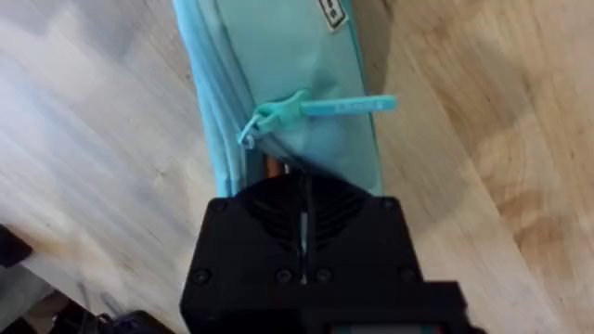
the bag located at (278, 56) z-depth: 161 millimeters
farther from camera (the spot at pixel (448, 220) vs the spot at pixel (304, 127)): The spot at pixel (448, 220)
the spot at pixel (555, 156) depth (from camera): 232 millimeters
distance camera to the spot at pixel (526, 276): 293 millimeters
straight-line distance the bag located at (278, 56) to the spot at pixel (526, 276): 287 millimeters
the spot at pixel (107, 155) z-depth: 277 millimeters
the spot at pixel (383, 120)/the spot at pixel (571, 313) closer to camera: The spot at pixel (383, 120)
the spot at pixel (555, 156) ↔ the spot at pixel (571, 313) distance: 179 millimeters
